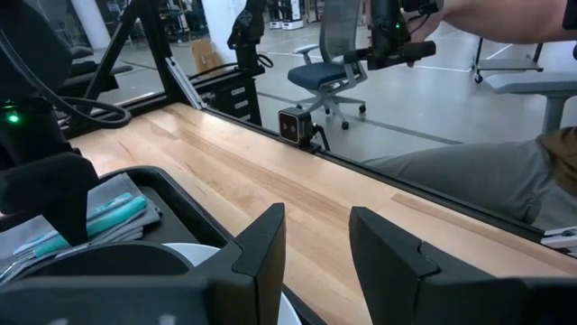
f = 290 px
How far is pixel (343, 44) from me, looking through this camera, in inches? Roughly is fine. 92 in
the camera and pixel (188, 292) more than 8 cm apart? Nope
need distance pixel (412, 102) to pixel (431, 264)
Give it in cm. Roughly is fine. 274 cm
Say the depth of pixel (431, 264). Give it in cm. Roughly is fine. 6 cm
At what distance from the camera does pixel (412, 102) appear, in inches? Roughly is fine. 100 in
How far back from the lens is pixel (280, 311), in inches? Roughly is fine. 7 in
